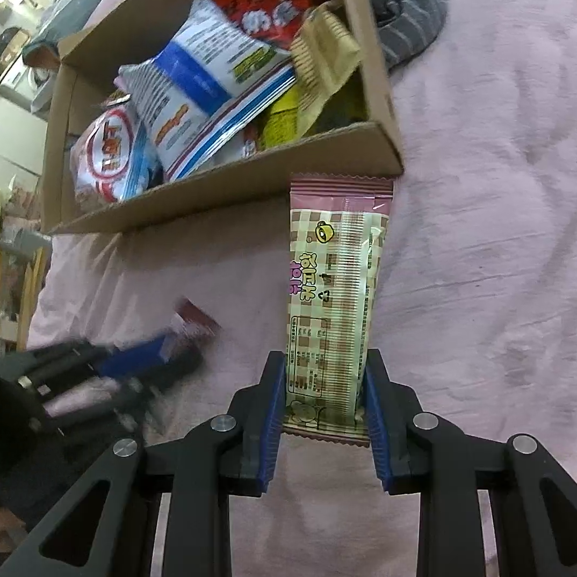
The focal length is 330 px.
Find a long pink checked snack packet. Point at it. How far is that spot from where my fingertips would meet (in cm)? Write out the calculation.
Where the fingertips would meet: pixel (326, 368), depth ≈ 12.9 cm
Long pink checked snack packet: pixel (338, 215), depth ≈ 10.8 cm
Ahead = object depth - fingertip depth = 10.8 - 12.9 = -2.1 cm
Right of the fingertips ≈ 0.4 cm
Down from the fingertips ≈ -5.6 cm
Straight-line distance = √(ahead² + right² + down²) = √((-2.1)² + 0.4² + (-5.6)²) = 6.0 cm
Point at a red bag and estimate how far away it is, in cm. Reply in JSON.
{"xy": [267, 5], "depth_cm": 16.7}
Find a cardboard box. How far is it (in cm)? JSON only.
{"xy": [132, 34], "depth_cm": 20.0}
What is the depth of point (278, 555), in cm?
14.4
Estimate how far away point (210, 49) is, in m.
0.143
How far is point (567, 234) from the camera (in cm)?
14.1
